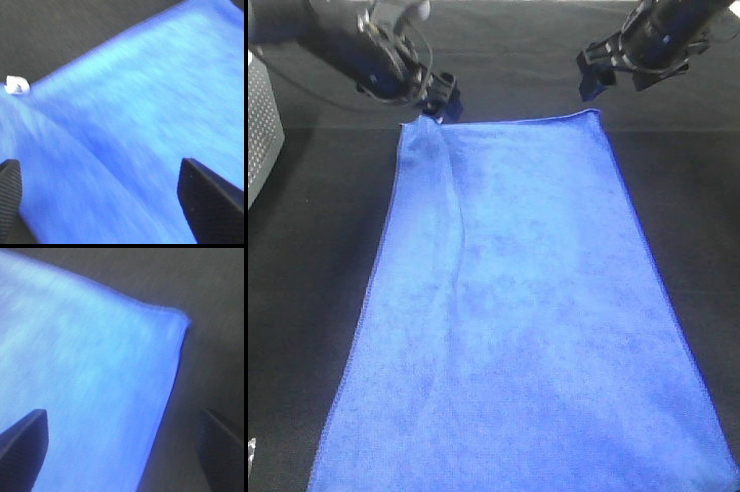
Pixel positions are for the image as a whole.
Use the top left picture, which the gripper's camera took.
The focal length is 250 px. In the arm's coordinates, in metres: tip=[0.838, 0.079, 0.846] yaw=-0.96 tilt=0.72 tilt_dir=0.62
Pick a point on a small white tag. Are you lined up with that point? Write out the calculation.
Small white tag: pixel (17, 84)
Going straight down, the gripper lands at: (97, 189)
Gap right in the picture ≈ -0.079 m
Gap up in the picture ≈ 0.095 m
Picture right, in the arm's axes = (cos(yaw), sin(yaw)) = (cos(-0.96), sin(-0.96)) = (0.574, -0.819)
Picture up, in the arm's axes = (-sin(yaw), cos(yaw)) = (0.819, 0.574)
Move = gap right * picture right + gap up * picture up = -0.079 * (0.574, -0.819) + 0.095 * (0.819, 0.574) = (0.032, 0.119) m
Goal = tip + move = (0.838, 0.079) + (0.032, 0.119) = (0.870, 0.198) m
Length of the move = sqrt(0.032^2 + 0.119^2) = 0.123 m
Lined up (within 0.02 m)? 0.123 >= 0.02, so no
